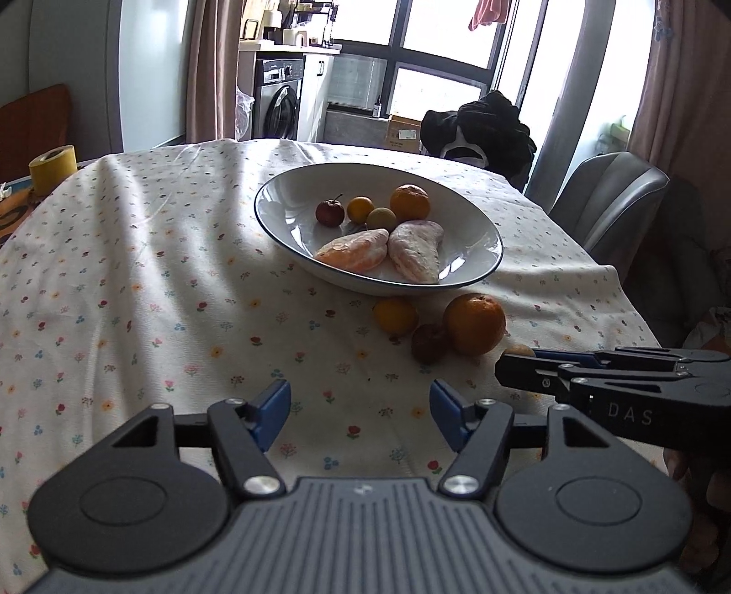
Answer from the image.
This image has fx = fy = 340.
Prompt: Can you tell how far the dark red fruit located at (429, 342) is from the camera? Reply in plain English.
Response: Somewhere near 200 millimetres.

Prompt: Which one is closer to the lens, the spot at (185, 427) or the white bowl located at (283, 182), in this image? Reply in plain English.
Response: The spot at (185, 427) is in front.

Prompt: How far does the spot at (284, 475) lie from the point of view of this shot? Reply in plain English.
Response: I'd say 139 millimetres.

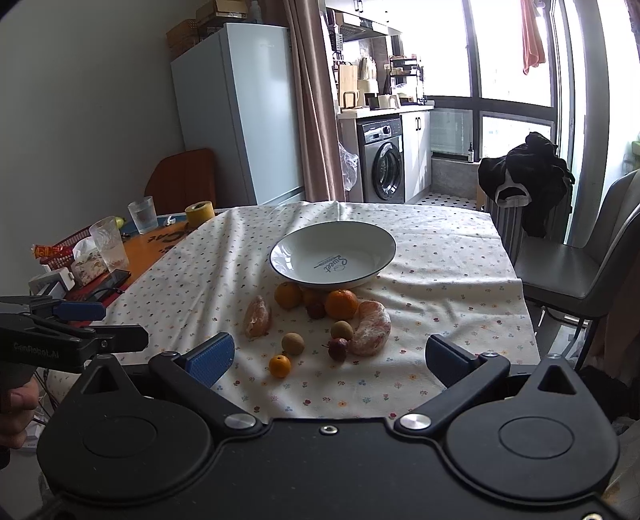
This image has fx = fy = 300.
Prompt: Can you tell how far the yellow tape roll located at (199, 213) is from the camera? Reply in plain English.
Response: Somewhere near 745 millimetres.

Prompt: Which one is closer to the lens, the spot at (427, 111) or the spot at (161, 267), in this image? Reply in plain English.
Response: The spot at (161, 267) is in front.

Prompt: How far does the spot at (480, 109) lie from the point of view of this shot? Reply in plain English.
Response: I'd say 2268 millimetres.

